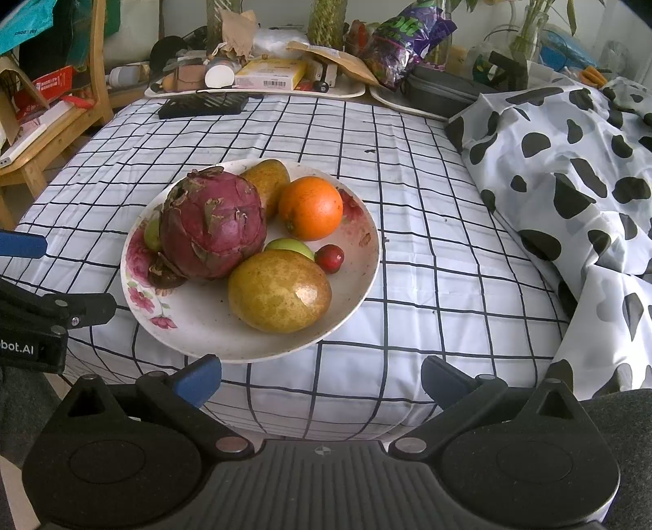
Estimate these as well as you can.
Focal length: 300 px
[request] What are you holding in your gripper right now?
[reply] The gripper isn't holding anything.
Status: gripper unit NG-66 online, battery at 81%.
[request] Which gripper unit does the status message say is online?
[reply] The gripper unit online is NG-66.
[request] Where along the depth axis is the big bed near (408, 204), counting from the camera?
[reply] ~30.4 centimeters
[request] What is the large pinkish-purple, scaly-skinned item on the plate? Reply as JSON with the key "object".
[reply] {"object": "dragon fruit"}
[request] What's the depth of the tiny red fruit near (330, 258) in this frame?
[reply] ~22.6 centimeters
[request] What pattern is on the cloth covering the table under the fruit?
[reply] It has a grid of thin dark lines on a white background.
